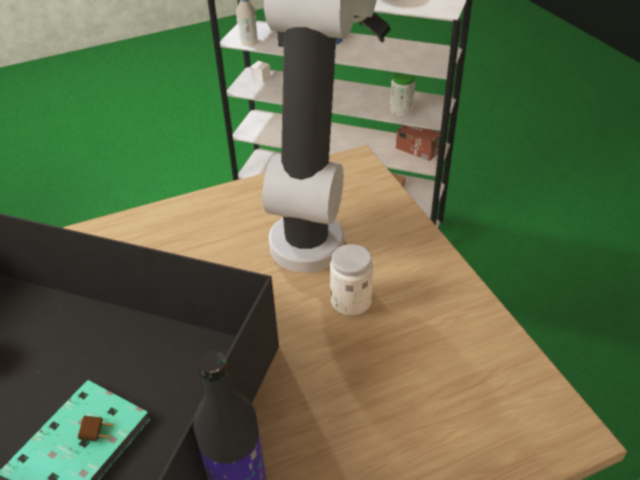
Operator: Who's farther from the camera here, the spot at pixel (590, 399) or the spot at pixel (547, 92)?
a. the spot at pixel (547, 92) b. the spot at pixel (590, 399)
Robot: a.
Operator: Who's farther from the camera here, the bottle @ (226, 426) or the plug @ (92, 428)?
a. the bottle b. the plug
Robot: b.
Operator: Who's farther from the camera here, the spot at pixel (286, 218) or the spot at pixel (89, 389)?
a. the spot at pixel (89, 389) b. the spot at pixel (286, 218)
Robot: b.
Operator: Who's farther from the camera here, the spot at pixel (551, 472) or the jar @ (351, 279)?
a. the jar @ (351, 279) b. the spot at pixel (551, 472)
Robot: a.
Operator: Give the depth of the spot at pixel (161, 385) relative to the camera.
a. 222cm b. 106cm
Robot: b.
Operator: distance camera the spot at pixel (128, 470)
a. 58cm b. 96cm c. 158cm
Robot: b.
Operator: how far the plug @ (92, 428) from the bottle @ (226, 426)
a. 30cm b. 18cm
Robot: a.
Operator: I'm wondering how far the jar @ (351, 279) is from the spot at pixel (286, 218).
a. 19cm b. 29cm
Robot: a.
